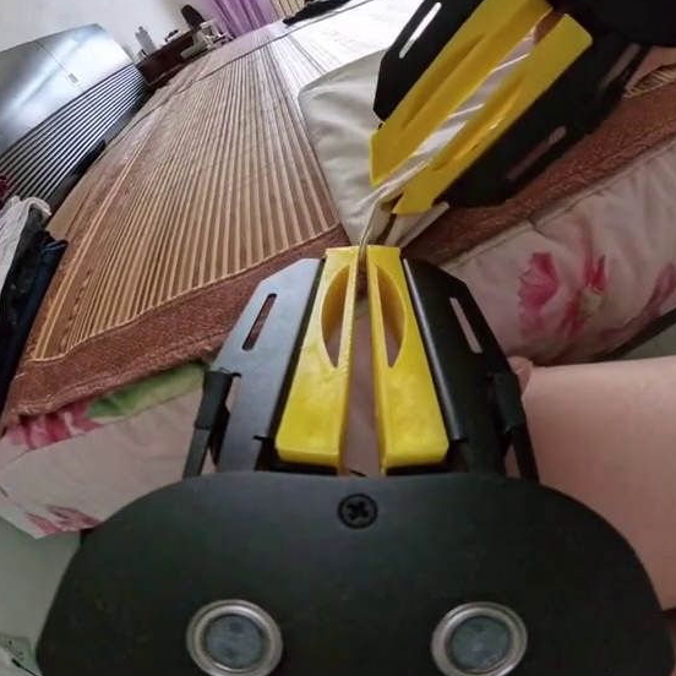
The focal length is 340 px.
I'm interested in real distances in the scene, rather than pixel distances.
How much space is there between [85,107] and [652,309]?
2.977m

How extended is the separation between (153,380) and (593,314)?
18.79 inches

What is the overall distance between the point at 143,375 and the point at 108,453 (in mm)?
150

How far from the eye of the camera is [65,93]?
1472 mm

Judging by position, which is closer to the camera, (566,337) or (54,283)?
(566,337)

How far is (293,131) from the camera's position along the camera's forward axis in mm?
545

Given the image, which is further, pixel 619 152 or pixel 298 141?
pixel 298 141

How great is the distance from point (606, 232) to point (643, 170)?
95mm

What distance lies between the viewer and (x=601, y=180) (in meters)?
0.258

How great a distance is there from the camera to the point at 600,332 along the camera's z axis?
0.324 meters

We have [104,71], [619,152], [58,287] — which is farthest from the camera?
[104,71]

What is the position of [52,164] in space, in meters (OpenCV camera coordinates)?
(-1.667, -0.856, 1.381)

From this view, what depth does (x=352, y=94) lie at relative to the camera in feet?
1.528

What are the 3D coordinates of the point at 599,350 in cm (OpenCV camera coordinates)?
(32.8, 3.5, 36.3)

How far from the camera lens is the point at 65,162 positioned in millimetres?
1469

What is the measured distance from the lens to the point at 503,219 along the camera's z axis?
0.288m

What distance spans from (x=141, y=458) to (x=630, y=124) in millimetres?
719

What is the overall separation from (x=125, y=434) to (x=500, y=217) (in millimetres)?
489

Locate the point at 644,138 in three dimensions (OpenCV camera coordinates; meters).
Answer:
(0.352, -0.199, 0.243)

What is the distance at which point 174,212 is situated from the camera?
54.8 centimetres

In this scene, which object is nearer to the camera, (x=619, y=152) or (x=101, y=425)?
(x=619, y=152)

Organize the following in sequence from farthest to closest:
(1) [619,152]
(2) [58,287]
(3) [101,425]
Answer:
(2) [58,287] → (3) [101,425] → (1) [619,152]

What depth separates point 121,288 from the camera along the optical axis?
47.9 centimetres
